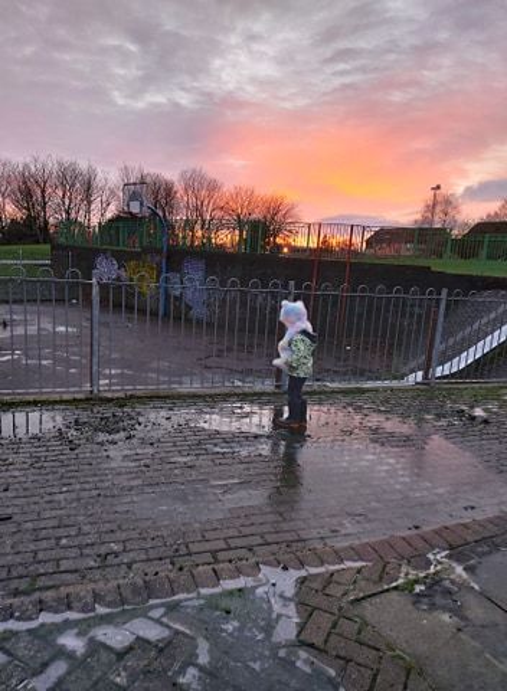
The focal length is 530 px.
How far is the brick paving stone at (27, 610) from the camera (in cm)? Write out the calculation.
Opposite edges: (14, 610), (41, 610)
Physical size ≈ 14.9 cm
Size in pixels = 41 − 14 = 27 px
Depth = focal length × physical size ÷ size in pixels = 530 × 14.9 ÷ 27 = 292.5 cm
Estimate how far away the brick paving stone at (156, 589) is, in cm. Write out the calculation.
Opposite edges: (146, 590), (171, 586)
Physical size ≈ 14.8 cm
Size in pixels = √((171 − 146)² + (590 − 586)²) = 25 px
Depth = focal length × physical size ÷ size in pixels = 530 × 14.8 ÷ 25 = 313.8 cm
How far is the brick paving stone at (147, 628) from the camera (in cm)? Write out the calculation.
Opposite edges: (129, 621), (167, 639)
Physical size ≈ 21.8 cm
Size in pixels = √((167 − 129)² + (639 − 621)²) = 42 px
Depth = focal length × physical size ÷ size in pixels = 530 × 21.8 ÷ 42 = 275.1 cm
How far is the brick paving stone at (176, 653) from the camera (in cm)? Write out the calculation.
Opposite edges: (175, 632), (175, 680)
Physical size ≈ 23.4 cm
Size in pixels = 680 − 632 = 48 px
Depth = focal length × physical size ÷ size in pixels = 530 × 23.4 ÷ 48 = 258.4 cm
